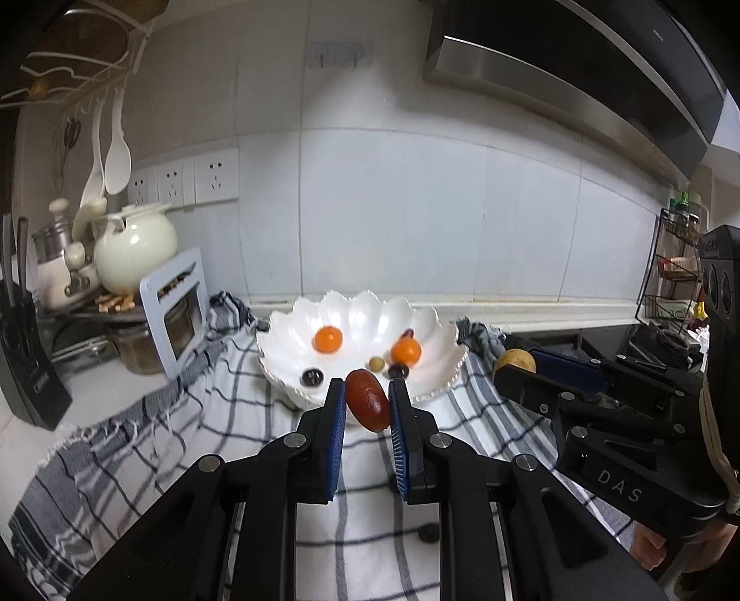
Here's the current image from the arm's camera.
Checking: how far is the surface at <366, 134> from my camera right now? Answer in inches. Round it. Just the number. 16
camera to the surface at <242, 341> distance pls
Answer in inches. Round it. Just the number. 18
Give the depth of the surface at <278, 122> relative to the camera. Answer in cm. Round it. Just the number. 38
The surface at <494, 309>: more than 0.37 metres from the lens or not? Yes.
